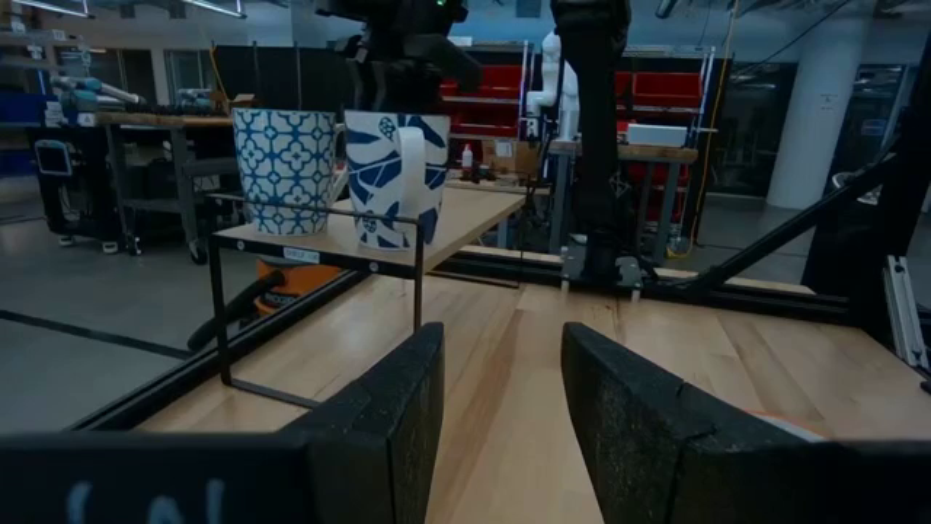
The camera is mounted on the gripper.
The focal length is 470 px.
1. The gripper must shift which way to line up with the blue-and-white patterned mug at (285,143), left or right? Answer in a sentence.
The blue-and-white patterned mug at (285,143) lies to the gripper's left.
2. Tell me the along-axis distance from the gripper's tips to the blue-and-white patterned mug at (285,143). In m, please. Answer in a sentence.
To be level with the blue-and-white patterned mug at (285,143), the gripper must still advance 0.30 m.
